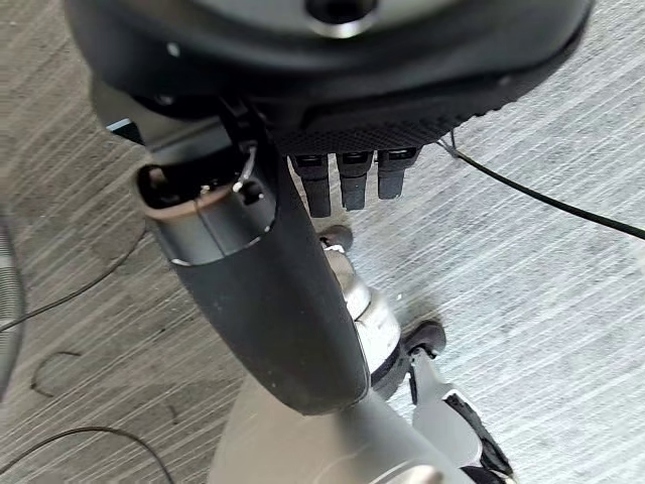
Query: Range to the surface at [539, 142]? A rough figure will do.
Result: About 20 inches.
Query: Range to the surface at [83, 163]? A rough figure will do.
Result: About 21 inches.
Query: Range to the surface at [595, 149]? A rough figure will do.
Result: About 20 inches.
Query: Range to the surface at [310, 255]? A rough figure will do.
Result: About 3 inches.
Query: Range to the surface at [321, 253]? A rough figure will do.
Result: About 3 inches.
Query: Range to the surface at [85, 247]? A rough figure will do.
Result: About 22 inches.
